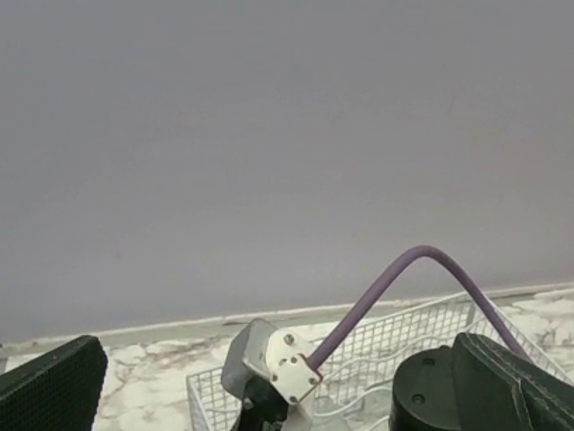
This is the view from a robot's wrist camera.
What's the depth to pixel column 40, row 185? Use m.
0.760 meters

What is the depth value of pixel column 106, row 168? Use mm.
762 millimeters

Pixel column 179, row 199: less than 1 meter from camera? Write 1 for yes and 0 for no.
1

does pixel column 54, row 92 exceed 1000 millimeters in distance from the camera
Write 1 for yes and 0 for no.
0

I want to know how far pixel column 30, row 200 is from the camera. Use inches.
30.2 inches

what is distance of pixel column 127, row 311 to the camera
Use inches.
34.8 inches

